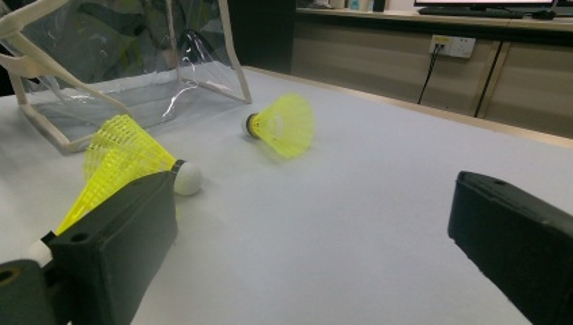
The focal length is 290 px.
Input: Planning a pinch grasp on the yellow plastic shuttlecock @ (281, 125): how wide is it (mm)? No need to be exact. Answer in JSON.
Output: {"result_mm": 60}
Input: Of the yellow plastic shuttlecock @ (281, 125) and the wall socket @ (458, 45), which lies nearer to the camera? Answer in JSON.
Output: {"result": "yellow plastic shuttlecock"}
